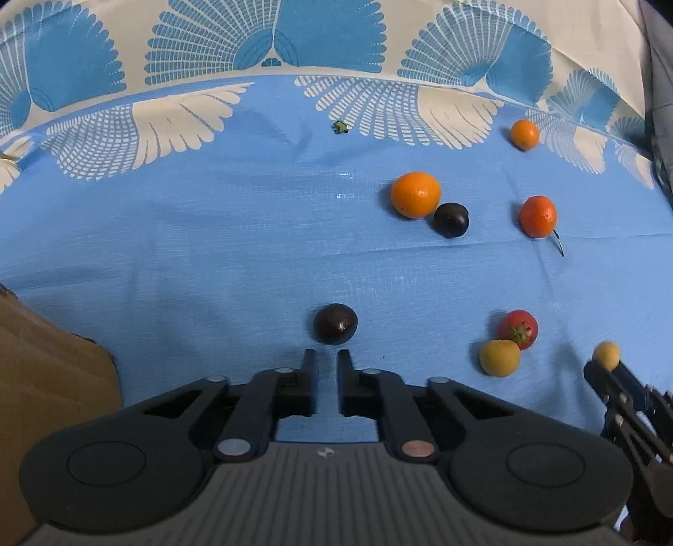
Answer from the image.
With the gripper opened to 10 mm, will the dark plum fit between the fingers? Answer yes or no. No
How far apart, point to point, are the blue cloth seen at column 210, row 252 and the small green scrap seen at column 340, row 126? Somewhere around 164 mm.
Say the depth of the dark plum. Close to 174 mm.
